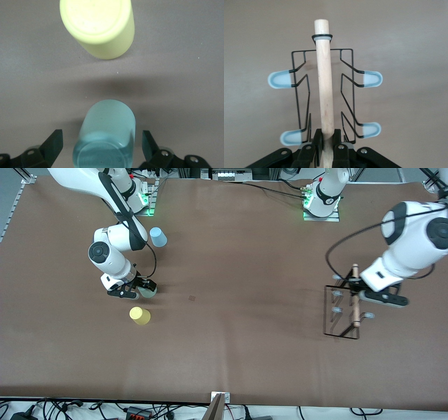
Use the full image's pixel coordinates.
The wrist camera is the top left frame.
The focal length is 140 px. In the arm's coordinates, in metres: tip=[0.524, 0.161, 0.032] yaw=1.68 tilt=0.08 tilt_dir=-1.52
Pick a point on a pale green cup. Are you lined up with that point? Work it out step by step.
Pale green cup: at (101, 26)
Spot straight below the gripper: (104, 133)
Error right in the image ~ 0.007 m, after correcting for the viewing angle (in raw pixels, the point is left of the landing spot)
Error up in the image ~ 0.111 m
Image right, in the arm's axes = (cos(yaw), sin(yaw)) = (cos(1.68), sin(1.68)) = (-0.109, 0.994)
Image up, in the arm's axes = (-sin(yaw), cos(yaw)) = (-0.994, -0.109)
Move = error right * image right + error up * image up = 0.007 * (-0.109, 0.994) + 0.111 * (-0.994, -0.109) = (-0.111, -0.005) m
New position = tip + move = (0.524, 0.161) + (-0.111, -0.005) = (0.413, 0.156) m
Length of the move = sqrt((-0.111)**2 + (-0.005)**2) = 0.111 m
Lined up (within 0.02 m)? 0.111 >= 0.02, so no
